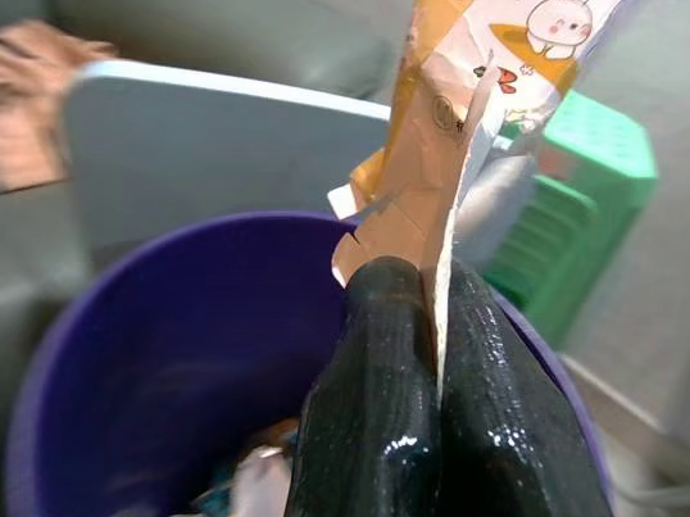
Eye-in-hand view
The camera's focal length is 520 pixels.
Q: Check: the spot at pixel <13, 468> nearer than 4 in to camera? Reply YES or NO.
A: NO.
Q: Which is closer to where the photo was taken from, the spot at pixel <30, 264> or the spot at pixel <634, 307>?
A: The spot at pixel <30, 264>.
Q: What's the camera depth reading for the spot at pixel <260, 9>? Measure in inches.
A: 31.6 in.
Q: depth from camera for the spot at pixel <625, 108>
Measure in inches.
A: 34.1 in.
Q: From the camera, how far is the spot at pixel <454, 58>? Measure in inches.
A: 5.2 in.
